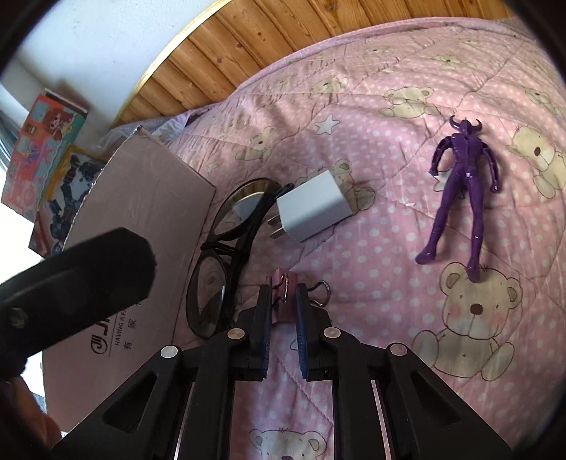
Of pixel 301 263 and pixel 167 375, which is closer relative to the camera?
pixel 167 375

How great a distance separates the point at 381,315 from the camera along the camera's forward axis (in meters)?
0.10

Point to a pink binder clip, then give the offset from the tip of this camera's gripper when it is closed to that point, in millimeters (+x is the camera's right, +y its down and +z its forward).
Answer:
(285, 301), offset (2, 2, -8)

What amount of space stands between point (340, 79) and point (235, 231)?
0.24m

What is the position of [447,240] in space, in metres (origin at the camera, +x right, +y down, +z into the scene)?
(0.089, 0.003, 0.091)

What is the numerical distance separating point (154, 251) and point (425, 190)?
215 mm

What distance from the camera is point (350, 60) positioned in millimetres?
245

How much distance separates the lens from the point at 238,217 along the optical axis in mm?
166

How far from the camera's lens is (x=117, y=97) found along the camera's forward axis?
1.576 feet

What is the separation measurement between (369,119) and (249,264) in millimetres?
160

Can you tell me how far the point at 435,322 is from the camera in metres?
0.08

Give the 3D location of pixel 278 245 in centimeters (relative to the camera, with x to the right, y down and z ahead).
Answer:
(-0.1, 0.7, 15.4)

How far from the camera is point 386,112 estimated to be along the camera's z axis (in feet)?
0.51

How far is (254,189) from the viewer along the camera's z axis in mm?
178

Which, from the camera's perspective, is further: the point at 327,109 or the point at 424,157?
the point at 327,109

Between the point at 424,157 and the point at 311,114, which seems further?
the point at 311,114

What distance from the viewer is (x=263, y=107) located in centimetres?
29.8

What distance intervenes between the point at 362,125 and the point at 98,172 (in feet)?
2.86
